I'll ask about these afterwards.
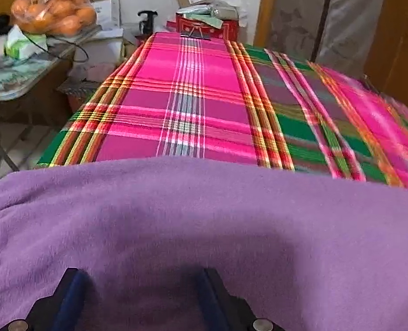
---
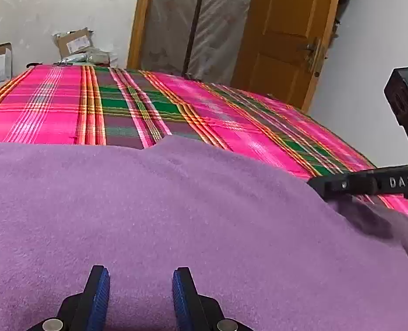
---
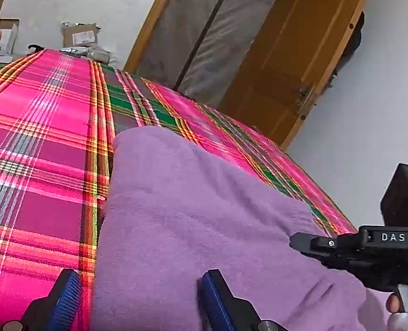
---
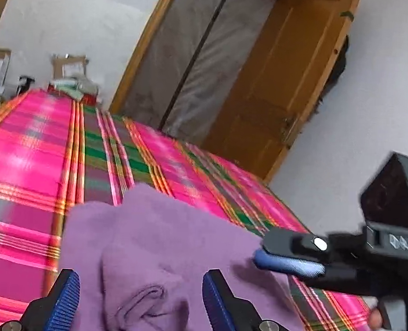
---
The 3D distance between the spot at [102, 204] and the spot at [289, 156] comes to 154.3 cm.
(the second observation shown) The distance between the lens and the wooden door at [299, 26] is 124.8 cm.
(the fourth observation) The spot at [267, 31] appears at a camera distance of 197.5 cm.
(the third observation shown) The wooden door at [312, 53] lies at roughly 131.4 cm from the camera.
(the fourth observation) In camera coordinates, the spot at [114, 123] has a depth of 62.4 cm.
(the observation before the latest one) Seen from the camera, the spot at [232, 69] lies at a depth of 218.1 cm.
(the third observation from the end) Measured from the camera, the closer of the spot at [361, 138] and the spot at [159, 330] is the spot at [159, 330].
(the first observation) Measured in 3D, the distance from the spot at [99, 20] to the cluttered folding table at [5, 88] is 99.6 cm.
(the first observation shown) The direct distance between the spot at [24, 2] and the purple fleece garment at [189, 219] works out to 101.2 cm.
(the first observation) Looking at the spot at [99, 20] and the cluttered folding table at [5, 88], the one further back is the spot at [99, 20].
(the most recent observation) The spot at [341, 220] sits 115.6 cm from the camera.
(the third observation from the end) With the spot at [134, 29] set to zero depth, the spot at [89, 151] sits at -135.2 cm.
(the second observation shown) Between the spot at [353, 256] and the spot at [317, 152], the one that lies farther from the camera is the spot at [317, 152].
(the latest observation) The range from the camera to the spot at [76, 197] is 27.5 cm.
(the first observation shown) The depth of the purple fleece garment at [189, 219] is 13.9 cm.
